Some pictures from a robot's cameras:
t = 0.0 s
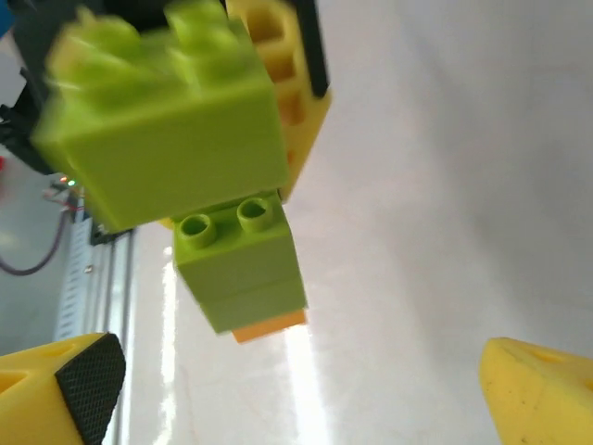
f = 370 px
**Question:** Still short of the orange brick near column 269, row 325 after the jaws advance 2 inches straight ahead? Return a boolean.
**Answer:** false

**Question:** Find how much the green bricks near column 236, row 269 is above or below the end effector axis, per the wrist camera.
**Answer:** 0.6 inches up relative to the gripper axis.

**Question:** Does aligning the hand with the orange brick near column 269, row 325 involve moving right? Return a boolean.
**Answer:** false

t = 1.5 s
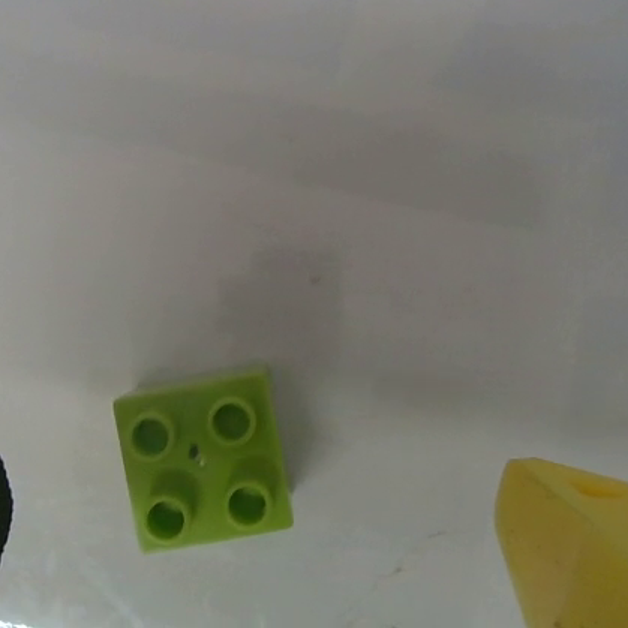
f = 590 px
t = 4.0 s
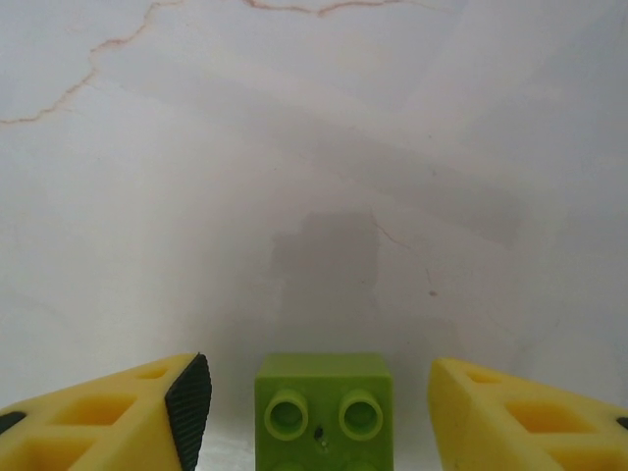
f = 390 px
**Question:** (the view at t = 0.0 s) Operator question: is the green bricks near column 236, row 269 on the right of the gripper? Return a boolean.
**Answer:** false

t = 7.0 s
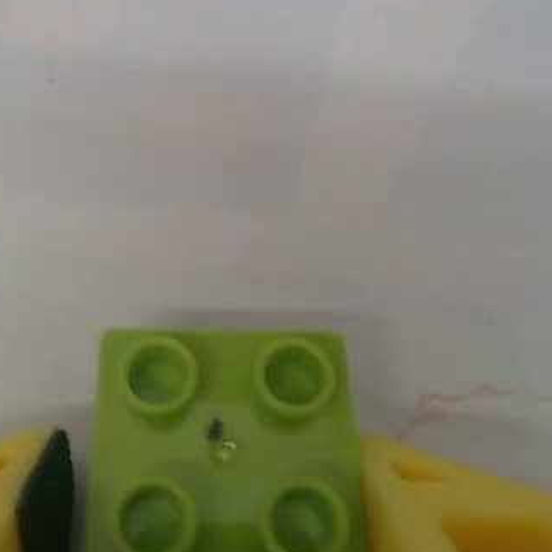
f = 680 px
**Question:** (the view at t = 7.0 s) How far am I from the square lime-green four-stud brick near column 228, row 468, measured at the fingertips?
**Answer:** approx 0.7 inches

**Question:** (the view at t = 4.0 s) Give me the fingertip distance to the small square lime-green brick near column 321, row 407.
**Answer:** Distance is 0.4 inches.

